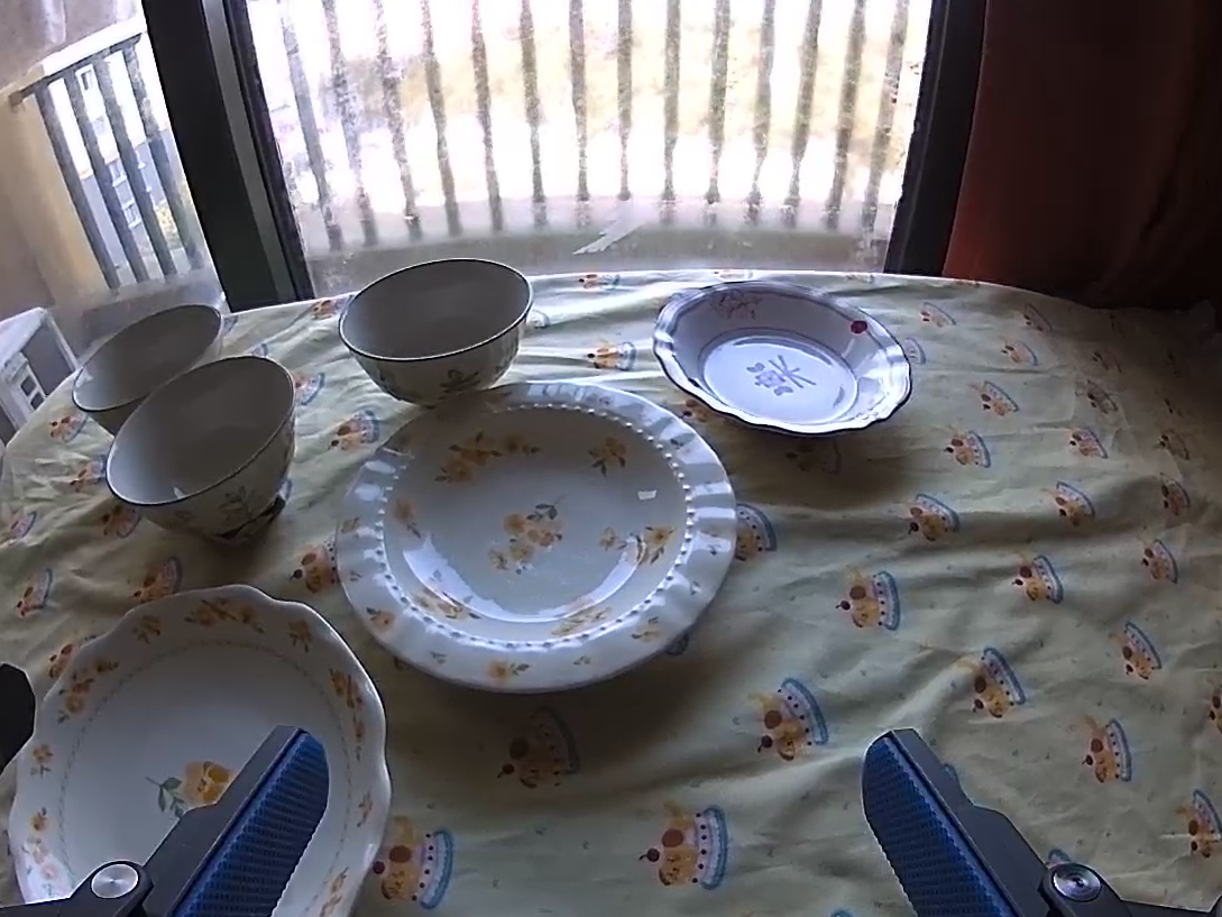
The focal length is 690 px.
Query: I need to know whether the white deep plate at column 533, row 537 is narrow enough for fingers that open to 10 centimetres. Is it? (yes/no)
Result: no
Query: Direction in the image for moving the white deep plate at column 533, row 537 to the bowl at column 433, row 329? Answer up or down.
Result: up
